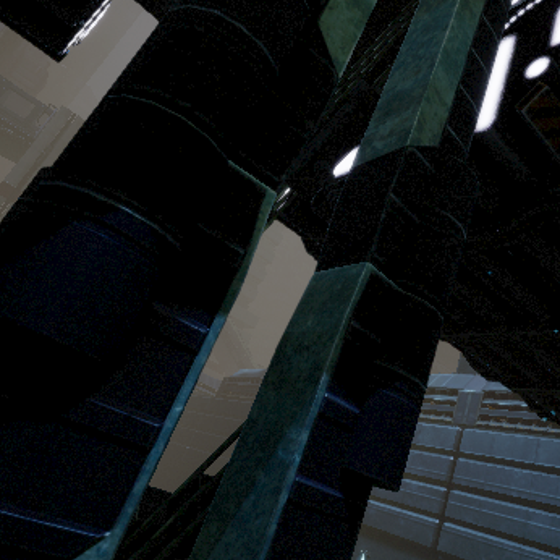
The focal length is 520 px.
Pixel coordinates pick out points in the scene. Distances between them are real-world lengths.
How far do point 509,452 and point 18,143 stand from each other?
45353mm

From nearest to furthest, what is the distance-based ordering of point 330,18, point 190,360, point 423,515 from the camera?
point 190,360 → point 330,18 → point 423,515

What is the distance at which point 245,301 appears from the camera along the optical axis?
70486 millimetres

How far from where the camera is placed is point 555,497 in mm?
12658

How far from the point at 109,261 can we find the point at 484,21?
216 centimetres

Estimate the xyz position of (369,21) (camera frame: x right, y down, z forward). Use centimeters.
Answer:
(82, -232, 447)

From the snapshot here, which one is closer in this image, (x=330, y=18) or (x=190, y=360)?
(x=190, y=360)

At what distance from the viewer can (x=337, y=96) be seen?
3.49 metres

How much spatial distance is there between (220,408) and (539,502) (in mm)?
19349

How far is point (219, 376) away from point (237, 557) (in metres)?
65.1

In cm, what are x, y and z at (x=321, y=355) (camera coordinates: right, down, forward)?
(14, 24, 167)

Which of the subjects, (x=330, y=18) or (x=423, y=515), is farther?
(x=423, y=515)

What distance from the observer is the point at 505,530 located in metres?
13.4

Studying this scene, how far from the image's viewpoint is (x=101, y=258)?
1.27m

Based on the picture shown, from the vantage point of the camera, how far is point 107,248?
1280 mm

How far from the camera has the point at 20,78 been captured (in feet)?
238

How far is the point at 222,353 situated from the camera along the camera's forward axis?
5644 cm

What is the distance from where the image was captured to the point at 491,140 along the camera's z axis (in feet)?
8.66

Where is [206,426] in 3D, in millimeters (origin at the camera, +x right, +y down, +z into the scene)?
(-3691, 7912, 29885)

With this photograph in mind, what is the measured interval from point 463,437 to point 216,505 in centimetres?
1599

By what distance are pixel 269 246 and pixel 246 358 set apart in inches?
880

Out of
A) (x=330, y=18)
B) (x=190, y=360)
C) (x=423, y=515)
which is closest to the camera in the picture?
(x=190, y=360)
